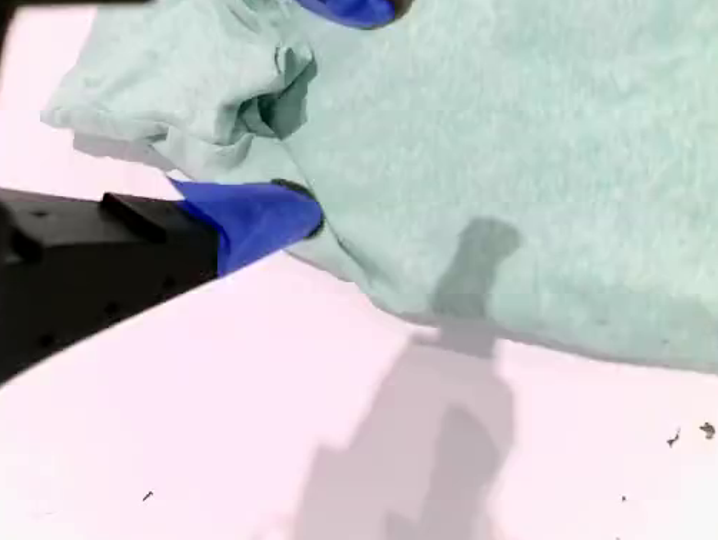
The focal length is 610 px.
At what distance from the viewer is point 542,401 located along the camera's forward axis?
0.510 ft

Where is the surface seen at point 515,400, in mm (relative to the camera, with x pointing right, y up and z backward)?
(40, -37, -160)

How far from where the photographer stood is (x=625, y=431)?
14.3cm

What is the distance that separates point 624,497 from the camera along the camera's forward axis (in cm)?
14.2

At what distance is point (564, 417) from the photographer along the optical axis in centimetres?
15.2

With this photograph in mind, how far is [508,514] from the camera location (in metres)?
0.16

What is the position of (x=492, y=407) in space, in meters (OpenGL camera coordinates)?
(0.035, -0.039, -0.163)

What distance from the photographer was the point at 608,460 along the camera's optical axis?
0.476ft

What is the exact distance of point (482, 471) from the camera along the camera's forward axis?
0.532ft

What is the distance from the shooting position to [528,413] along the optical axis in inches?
6.19

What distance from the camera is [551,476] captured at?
0.15 meters
